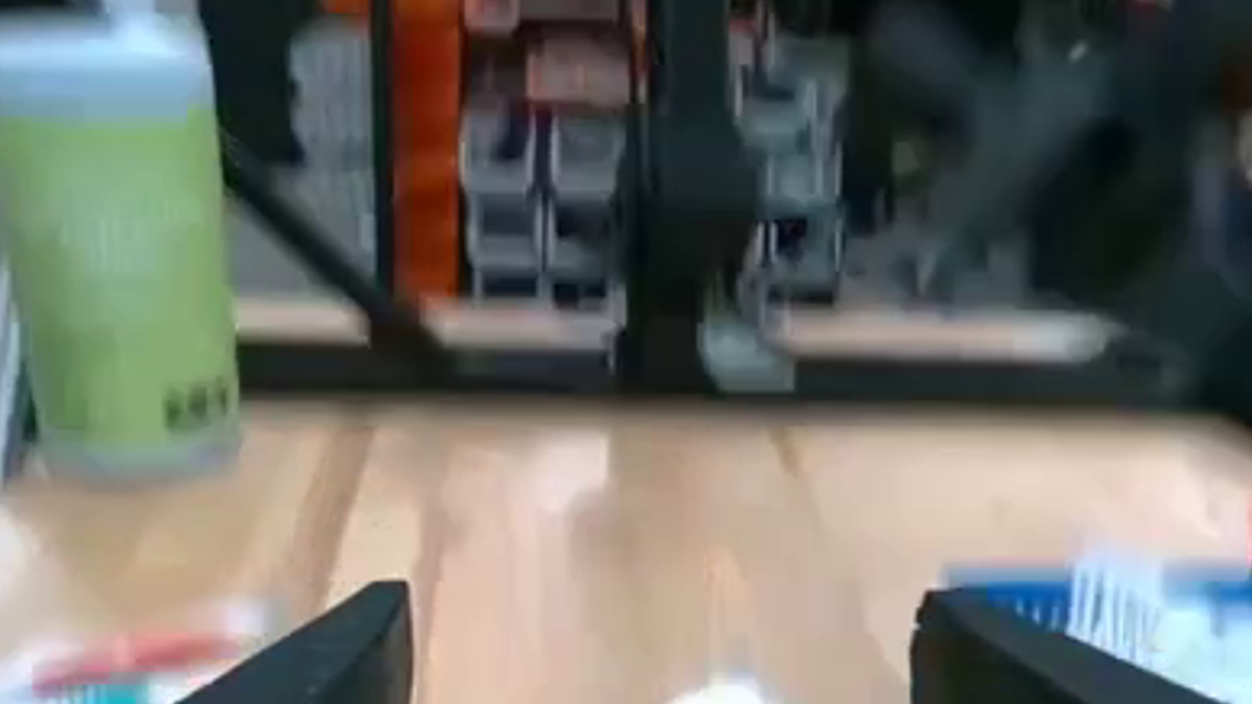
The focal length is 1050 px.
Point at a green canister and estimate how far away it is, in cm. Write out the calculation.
Location: (91, 85)
Endpoints: (9, 253), (224, 233)
Apparent size = √((224 - 9)² + (253 - 233)²) = 216 px
Actual size ≈ 9.9 cm
Depth = focal length · actual size / apparent size = 1050 · 9.9 / 216 = 48.1 cm
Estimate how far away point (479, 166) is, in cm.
238.0
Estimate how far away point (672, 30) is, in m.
0.560
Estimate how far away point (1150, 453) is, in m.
0.620
